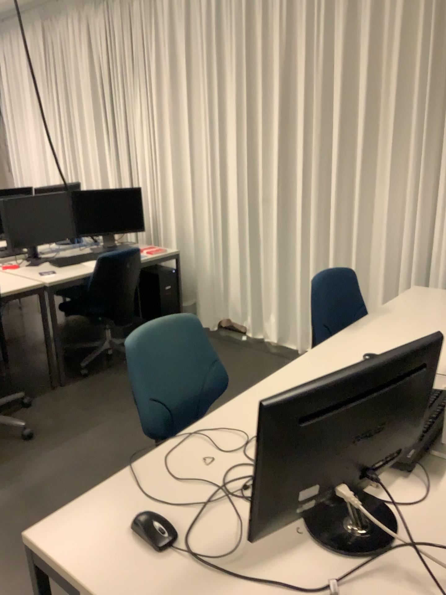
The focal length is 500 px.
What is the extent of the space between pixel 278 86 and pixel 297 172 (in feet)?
1.91

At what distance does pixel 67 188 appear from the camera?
13.0ft

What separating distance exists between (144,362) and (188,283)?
9.00ft

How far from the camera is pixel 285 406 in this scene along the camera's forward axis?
836 mm

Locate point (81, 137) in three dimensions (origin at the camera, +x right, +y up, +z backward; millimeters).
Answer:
(-1340, 1464, -4746)

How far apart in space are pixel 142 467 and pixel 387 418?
63 centimetres

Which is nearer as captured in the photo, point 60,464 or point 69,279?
point 60,464

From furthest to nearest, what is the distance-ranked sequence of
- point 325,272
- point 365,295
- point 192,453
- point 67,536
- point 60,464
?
1. point 365,295
2. point 60,464
3. point 325,272
4. point 192,453
5. point 67,536

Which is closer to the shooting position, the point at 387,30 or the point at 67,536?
the point at 67,536

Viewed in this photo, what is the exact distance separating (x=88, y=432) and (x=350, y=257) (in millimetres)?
1953

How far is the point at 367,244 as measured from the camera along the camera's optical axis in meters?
3.20

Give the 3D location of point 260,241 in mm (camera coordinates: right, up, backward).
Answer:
(287, 370, -3748)

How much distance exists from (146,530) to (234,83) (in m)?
3.20

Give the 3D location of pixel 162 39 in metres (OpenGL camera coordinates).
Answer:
(-0.47, 1.98, -3.93)

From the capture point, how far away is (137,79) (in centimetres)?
416

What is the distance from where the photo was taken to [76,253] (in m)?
3.82

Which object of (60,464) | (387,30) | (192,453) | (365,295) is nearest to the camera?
(192,453)

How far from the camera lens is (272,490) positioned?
88cm

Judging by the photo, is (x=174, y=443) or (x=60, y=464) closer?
(x=174, y=443)

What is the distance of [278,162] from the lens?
11.4ft

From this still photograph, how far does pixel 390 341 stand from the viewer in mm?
2023

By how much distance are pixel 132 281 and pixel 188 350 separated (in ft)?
5.88

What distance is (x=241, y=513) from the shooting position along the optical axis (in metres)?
1.11
